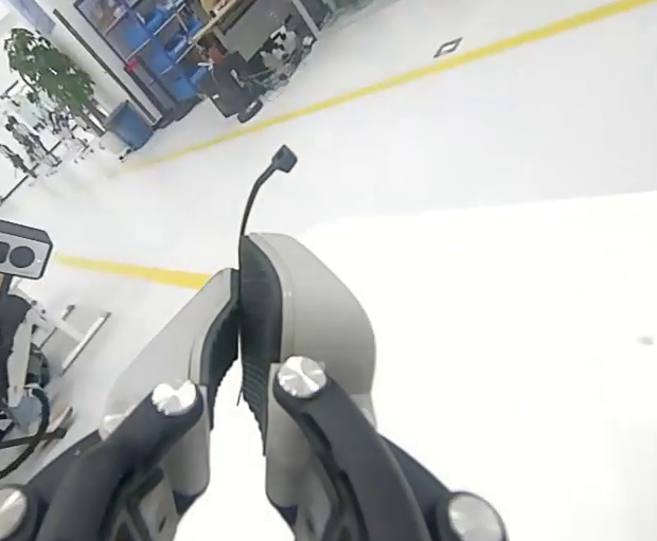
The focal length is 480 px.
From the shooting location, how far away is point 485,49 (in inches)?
96.22

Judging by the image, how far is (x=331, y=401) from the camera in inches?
3.30

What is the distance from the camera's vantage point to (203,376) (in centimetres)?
9.1

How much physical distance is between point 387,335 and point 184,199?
10.194 feet

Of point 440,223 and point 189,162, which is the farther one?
point 189,162

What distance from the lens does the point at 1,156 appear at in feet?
20.14

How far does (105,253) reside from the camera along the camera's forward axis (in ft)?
11.89

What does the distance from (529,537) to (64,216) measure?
587.8 cm

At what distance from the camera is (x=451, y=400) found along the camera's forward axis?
50.9cm

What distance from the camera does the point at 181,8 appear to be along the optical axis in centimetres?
439.4

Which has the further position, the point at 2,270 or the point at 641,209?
the point at 641,209

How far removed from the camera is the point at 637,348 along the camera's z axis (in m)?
0.46

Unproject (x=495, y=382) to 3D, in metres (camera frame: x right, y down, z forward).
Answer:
(0.154, 0.109, 0.500)

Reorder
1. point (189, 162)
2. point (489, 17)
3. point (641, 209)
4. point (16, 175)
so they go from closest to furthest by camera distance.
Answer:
point (641, 209) < point (489, 17) < point (189, 162) < point (16, 175)

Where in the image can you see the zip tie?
(252, 208)

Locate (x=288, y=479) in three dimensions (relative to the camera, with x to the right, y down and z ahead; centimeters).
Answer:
(-0.8, 3.9, 9.0)

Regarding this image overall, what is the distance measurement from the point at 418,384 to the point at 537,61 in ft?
6.66
